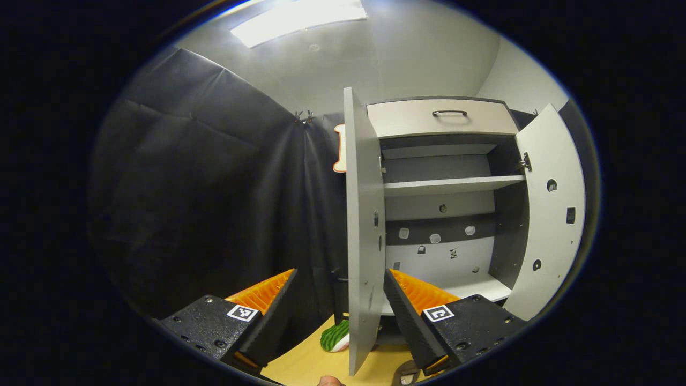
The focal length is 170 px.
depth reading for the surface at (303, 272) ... 88.0 cm
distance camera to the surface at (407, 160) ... 65.1 cm
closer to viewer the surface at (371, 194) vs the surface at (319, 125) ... The surface at (371, 194)
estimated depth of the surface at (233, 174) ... 48.1 cm
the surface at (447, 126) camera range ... 38.4 cm
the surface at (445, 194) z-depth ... 59.5 cm
